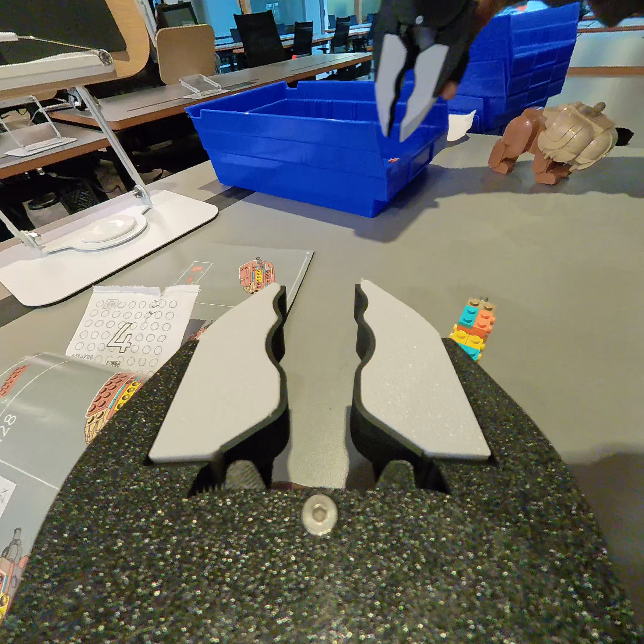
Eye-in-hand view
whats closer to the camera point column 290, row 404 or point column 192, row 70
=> point column 290, row 404
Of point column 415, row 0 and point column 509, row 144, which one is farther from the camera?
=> point column 509, row 144
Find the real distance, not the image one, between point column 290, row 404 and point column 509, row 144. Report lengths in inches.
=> 16.8 inches
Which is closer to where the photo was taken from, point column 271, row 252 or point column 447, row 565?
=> point column 447, row 565
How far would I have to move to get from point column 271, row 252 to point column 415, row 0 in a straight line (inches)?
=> 10.3 inches
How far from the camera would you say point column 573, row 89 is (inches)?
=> 39.6 inches
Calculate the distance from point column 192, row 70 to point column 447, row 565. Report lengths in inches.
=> 87.1 inches
